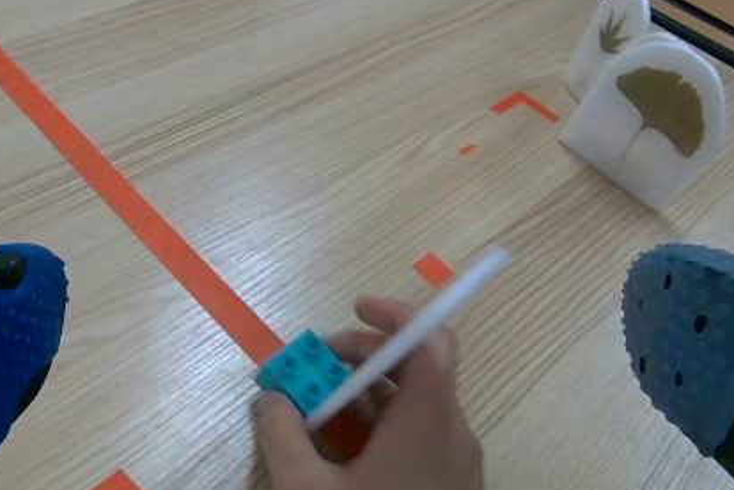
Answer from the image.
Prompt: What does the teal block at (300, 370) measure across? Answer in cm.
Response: 3.0 cm.

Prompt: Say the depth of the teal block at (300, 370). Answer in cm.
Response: 32.1 cm.

